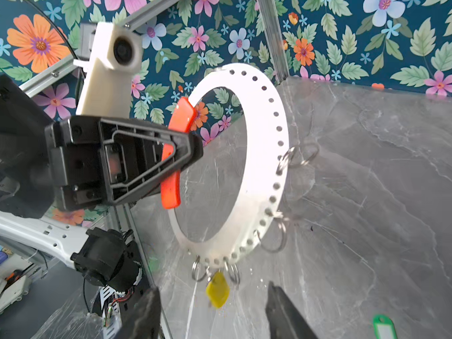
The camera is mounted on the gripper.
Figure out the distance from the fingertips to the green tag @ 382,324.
Straight-line range from the fingertips to the green tag @ 382,324: 0.325m.
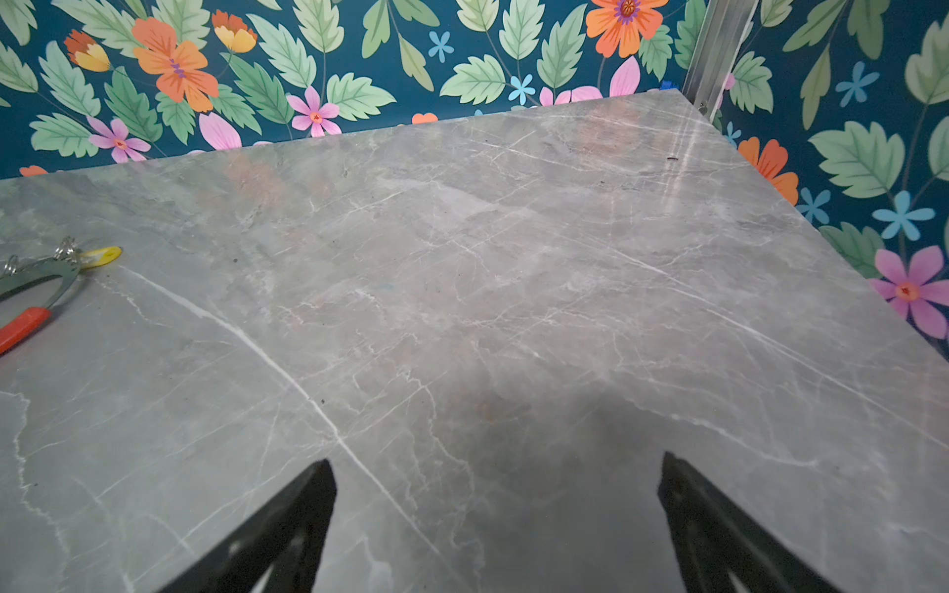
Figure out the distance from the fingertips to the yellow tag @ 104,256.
Straight-line range from the fingertips to the yellow tag @ 104,256: 0.392m.
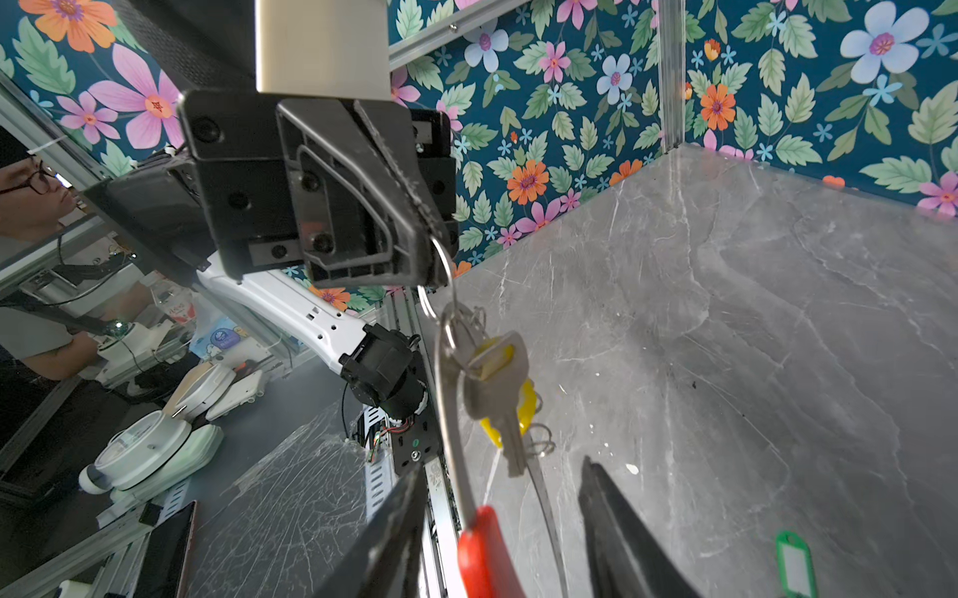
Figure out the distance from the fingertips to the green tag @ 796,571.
Straight-line range from the fingertips to the green tag @ 796,571: 0.348m.
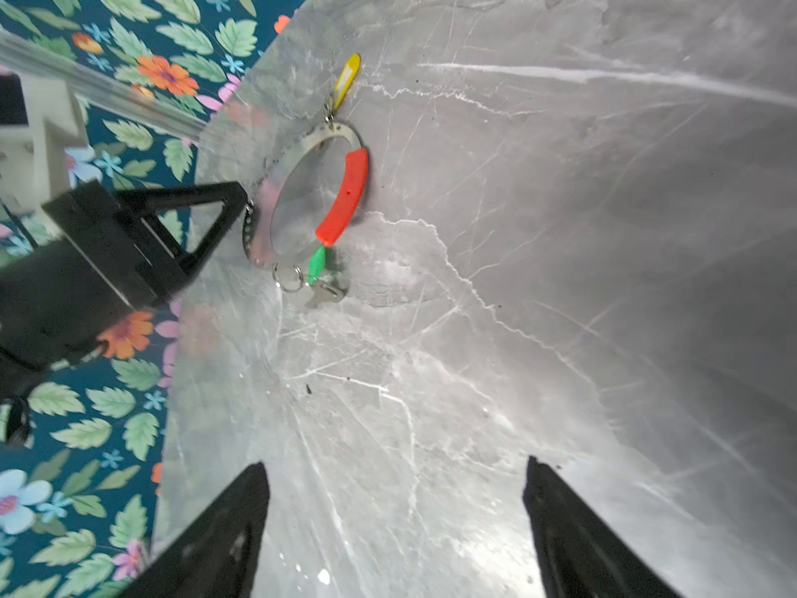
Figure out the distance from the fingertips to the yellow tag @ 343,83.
Straight-line range from the fingertips to the yellow tag @ 343,83: 0.303m.
